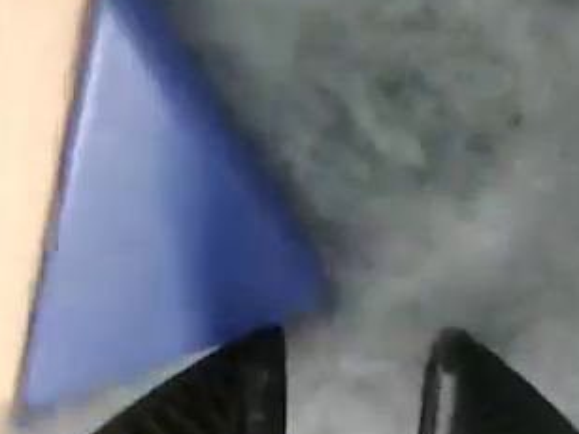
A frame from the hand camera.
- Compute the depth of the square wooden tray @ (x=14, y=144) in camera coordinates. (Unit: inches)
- Around 4.0 in.
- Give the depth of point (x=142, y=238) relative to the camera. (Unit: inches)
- Estimated at 4.4 in.
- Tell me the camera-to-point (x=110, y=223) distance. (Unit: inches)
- I'd say 4.3 in.
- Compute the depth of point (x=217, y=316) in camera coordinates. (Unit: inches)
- Maybe 4.7 in.
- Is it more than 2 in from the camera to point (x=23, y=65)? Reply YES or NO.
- YES
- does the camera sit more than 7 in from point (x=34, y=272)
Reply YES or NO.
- NO
